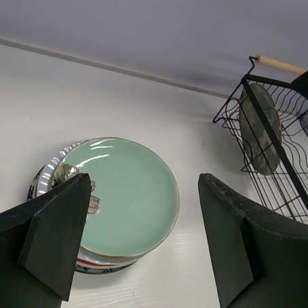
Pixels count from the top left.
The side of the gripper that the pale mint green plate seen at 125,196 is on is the left.
